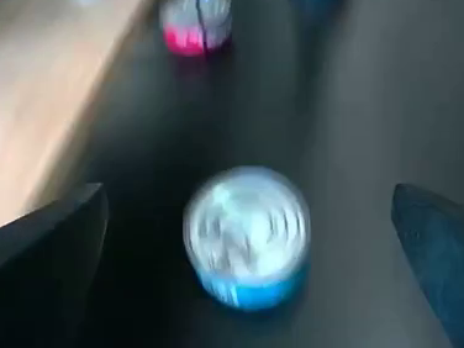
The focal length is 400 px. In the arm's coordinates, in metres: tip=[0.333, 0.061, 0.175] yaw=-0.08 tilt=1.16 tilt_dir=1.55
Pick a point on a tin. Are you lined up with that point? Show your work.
Tin: pixel (180, 21)
Where the gripper would land if lowered vertically: below the picture
Error right in the picture: about -0.072 m
Error up in the picture: about 0.358 m
Picture right, in the arm's axes = (cos(yaw), sin(yaw)) = (cos(-0.08), sin(-0.08)) = (0.997, -0.080)
Picture up, in the arm's axes = (-sin(yaw), cos(yaw)) = (0.080, 0.997)
Move = error right * picture right + error up * picture up = -0.072 * (0.997, -0.080) + 0.358 * (0.080, 0.997) = (-0.043, 0.363) m
Target = tip + move = (0.333, 0.061) + (-0.043, 0.363) = (0.290, 0.424) m
Length of the move = sqrt((-0.043)^2 + 0.363^2) = 0.366 m
Lined up (within 0.02 m)? 0.366 >= 0.02, so no
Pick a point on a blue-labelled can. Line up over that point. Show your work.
Blue-labelled can: pixel (246, 214)
Where the gripper would land if lowered vertically: below the picture
Error right in the picture: about -0.012 m
Error up in the picture: about 0.094 m
Picture right, in the arm's axes = (cos(yaw), sin(yaw)) = (cos(-0.08), sin(-0.08)) = (0.997, -0.080)
Picture up, in the arm's axes = (-sin(yaw), cos(yaw)) = (0.080, 0.997)
Move = error right * picture right + error up * picture up = -0.012 * (0.997, -0.080) + 0.094 * (0.080, 0.997) = (-0.004, 0.095) m
Target = tip + move = (0.333, 0.061) + (-0.004, 0.095) = (0.329, 0.156) m
Length of the move = sqrt((-0.004)^2 + 0.095^2) = 0.095 m
Lined up before the move (within 0.02 m)? 0.095 >= 0.02, so no
